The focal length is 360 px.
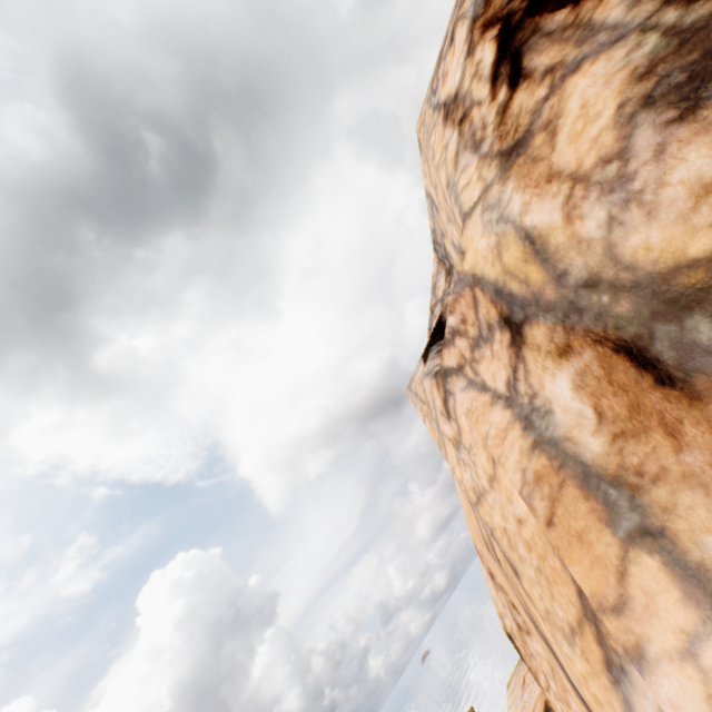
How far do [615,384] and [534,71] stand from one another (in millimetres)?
2289

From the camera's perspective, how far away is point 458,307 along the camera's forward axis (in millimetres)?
3691

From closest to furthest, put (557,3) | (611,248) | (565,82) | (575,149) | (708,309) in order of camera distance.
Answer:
1. (708,309)
2. (611,248)
3. (575,149)
4. (565,82)
5. (557,3)

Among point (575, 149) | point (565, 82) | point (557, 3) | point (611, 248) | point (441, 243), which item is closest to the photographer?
point (611, 248)

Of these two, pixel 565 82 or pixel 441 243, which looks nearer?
pixel 565 82

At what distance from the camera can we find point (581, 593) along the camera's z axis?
2559mm

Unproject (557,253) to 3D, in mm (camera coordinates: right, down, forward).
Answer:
(1336, -681, 2355)

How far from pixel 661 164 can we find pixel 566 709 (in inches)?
331

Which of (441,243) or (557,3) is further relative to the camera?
(441,243)

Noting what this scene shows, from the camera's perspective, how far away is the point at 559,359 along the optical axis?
2.59 meters

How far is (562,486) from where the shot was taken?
2.55 meters

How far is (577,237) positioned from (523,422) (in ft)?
5.08

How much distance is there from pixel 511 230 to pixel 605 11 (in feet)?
4.46

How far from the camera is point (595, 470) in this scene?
235 cm

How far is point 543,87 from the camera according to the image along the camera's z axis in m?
2.47

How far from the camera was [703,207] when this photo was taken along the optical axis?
152cm

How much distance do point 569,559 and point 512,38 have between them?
13.2 feet

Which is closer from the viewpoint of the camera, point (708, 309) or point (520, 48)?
point (708, 309)

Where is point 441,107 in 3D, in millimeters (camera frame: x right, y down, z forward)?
(1052, -3072, 4398)

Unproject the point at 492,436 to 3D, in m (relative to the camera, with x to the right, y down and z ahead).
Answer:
(1.28, 0.76, 3.35)

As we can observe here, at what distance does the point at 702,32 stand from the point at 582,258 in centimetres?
110

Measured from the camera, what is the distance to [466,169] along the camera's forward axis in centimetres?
332

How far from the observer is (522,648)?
733cm
